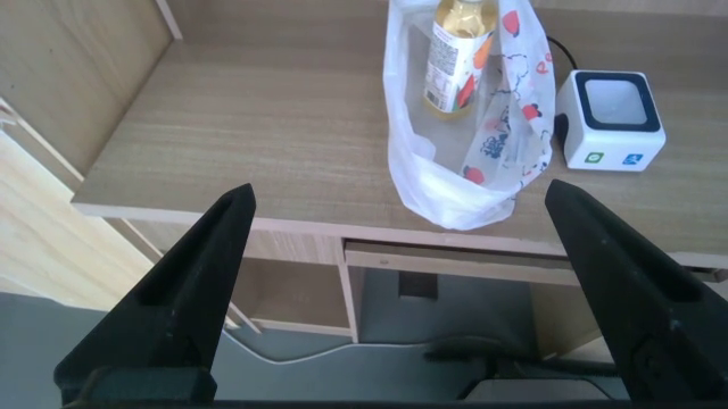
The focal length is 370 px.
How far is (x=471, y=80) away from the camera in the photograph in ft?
1.52

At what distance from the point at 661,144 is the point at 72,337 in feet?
4.69

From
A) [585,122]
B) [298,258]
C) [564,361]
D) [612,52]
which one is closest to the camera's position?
[585,122]

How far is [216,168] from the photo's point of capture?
46.3 cm

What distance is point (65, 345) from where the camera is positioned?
1.08 m

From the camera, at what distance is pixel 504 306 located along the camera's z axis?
1.09 meters

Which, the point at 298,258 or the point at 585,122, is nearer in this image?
the point at 585,122

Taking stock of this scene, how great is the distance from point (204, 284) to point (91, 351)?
0.03 metres

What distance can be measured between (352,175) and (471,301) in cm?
77.6

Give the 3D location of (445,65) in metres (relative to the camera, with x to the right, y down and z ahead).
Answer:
(0.096, -0.176, 0.446)

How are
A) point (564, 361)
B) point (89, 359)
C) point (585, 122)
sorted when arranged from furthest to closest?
point (564, 361) > point (585, 122) > point (89, 359)

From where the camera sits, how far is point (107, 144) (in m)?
0.49

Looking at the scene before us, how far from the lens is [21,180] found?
465 millimetres

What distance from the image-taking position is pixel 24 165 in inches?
17.14

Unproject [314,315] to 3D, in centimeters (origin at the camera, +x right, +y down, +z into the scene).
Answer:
(-12.8, 26.1, 96.0)

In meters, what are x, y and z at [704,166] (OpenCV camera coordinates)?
(0.429, -0.059, 0.474)

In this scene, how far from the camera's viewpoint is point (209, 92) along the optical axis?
541 millimetres

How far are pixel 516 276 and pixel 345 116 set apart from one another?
1.085ft

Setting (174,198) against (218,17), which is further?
(218,17)

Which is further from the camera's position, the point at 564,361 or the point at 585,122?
the point at 564,361

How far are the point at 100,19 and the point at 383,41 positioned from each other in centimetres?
39.5

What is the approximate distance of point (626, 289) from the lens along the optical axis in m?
0.09

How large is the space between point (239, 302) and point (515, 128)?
0.70m
